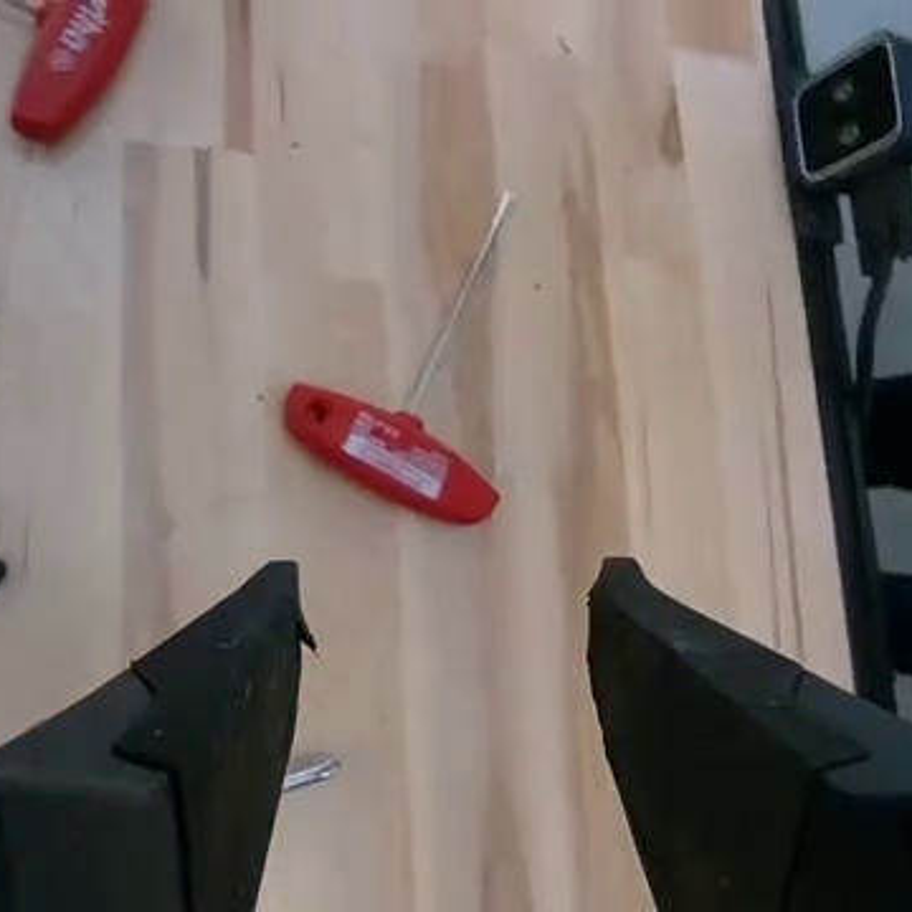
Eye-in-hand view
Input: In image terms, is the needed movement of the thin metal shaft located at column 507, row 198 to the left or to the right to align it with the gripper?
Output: left
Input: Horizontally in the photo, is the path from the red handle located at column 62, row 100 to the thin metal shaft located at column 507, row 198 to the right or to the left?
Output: right
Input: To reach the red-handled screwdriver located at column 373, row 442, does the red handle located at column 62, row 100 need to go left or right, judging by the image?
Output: right
